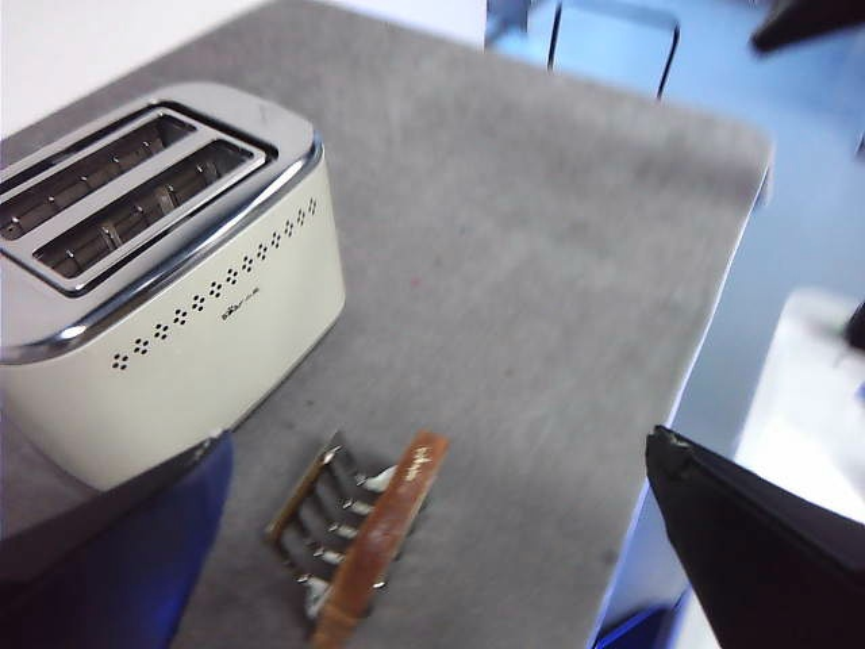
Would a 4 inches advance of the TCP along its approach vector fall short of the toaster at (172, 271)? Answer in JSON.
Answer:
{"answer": true}
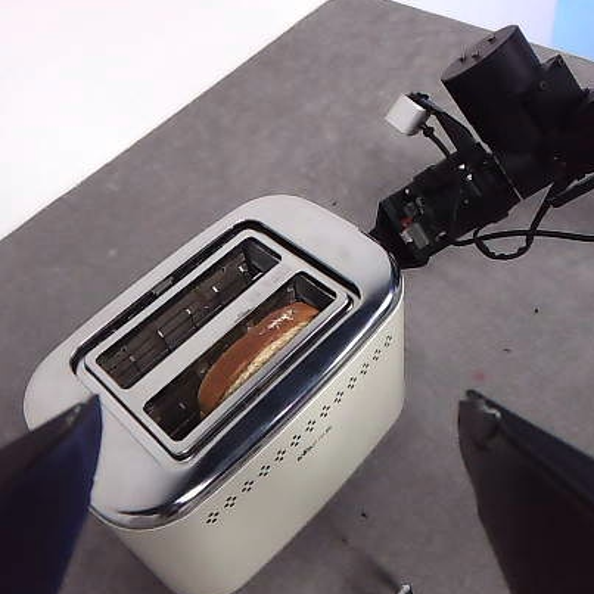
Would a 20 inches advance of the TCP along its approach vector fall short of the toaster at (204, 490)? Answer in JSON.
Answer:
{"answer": false}
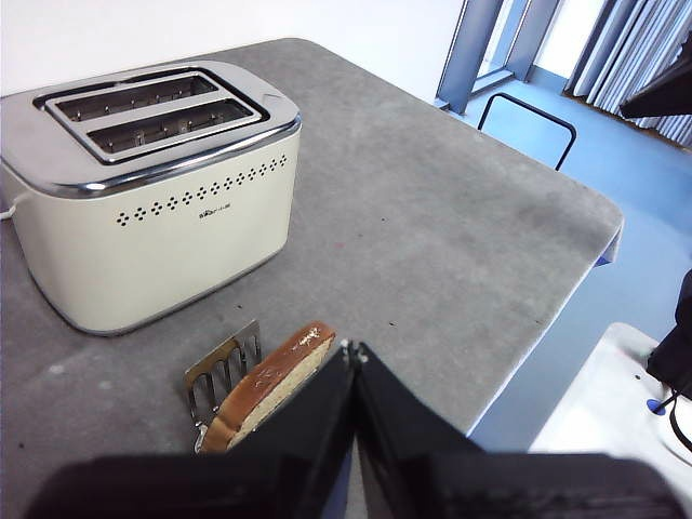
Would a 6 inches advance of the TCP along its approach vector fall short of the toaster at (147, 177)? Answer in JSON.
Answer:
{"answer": true}
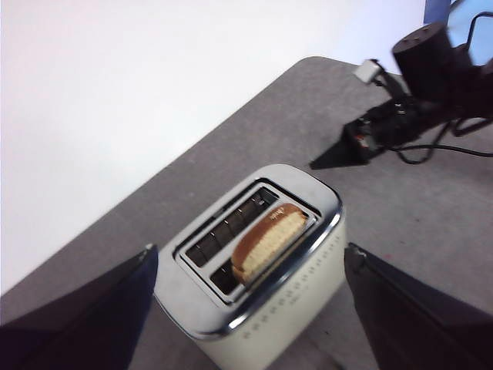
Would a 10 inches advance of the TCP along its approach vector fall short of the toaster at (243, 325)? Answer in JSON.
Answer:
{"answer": false}
